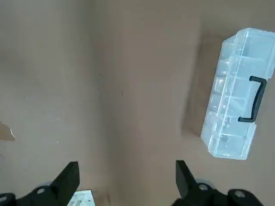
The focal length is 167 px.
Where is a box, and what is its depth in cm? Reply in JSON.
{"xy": [238, 94], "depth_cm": 48.3}
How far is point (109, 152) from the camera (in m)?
0.624
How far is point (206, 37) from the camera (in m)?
0.538
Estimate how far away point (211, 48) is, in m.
0.543
